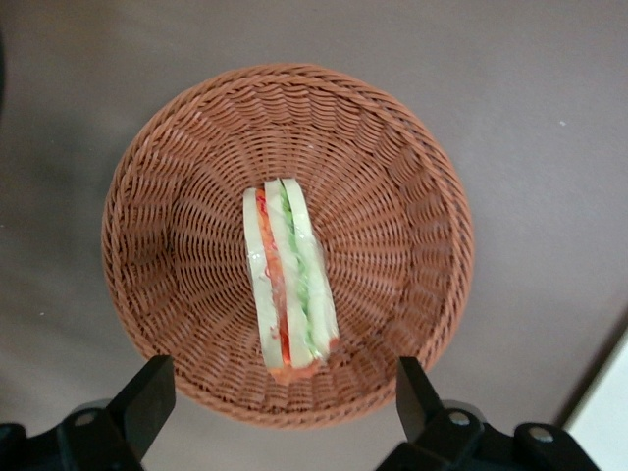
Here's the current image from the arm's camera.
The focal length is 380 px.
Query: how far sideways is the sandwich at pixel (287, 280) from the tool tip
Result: Laterally, the sandwich at pixel (287, 280) lies away from the gripper tips by 0.7 cm left.
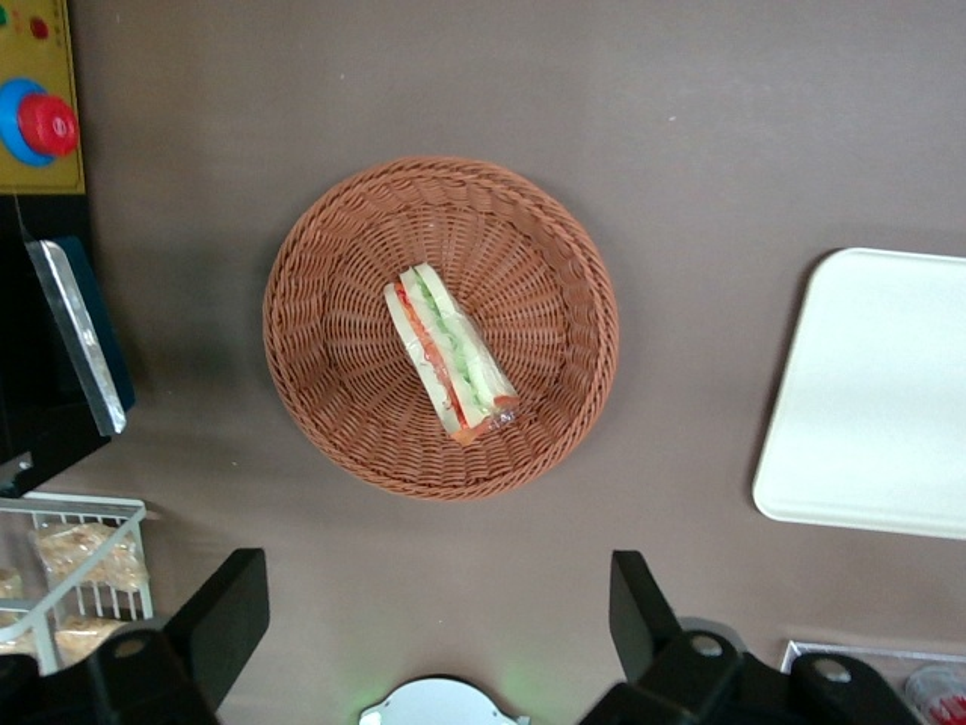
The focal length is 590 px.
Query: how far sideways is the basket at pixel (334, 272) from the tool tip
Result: Laterally, the basket at pixel (334, 272) lies away from the gripper tips by 11.8 cm left.
